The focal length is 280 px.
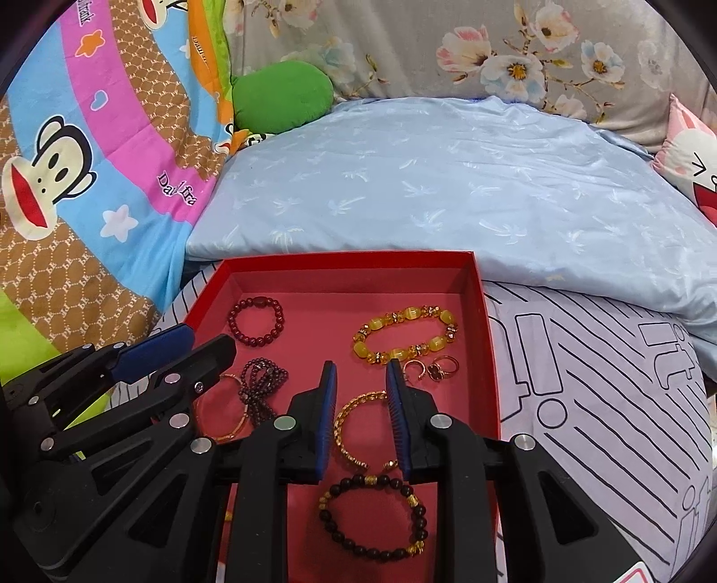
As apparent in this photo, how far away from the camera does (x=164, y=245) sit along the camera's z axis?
1.096ft

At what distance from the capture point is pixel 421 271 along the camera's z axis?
0.760 feet

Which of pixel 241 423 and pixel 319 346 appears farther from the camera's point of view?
pixel 319 346

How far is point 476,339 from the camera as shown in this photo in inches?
7.13

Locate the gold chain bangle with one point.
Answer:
[358,426]

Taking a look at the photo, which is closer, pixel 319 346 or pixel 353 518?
pixel 353 518

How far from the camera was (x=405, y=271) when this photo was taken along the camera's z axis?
9.20 inches

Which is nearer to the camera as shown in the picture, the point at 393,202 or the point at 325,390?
the point at 325,390

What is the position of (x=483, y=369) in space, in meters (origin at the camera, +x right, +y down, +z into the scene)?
(0.077, 0.042, 0.157)

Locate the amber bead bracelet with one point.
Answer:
[405, 334]

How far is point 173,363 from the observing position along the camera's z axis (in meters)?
0.10

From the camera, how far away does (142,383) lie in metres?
0.22

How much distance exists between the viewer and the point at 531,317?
8.24 inches

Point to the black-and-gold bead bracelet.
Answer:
(374, 518)

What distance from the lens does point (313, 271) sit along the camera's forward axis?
251 mm

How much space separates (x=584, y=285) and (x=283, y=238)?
309mm

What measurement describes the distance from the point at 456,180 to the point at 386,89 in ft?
2.25

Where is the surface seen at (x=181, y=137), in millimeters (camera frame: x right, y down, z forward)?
(-359, -329, 399)

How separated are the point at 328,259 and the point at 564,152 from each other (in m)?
0.57

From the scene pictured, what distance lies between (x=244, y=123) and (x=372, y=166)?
1.792ft
